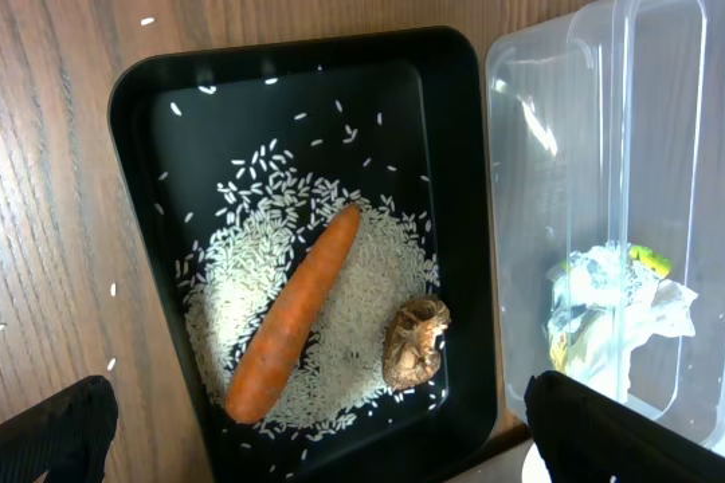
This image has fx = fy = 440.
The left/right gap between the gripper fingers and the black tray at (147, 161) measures 8.5 cm left.
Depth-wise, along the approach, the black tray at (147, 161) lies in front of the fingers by 13.5 cm.
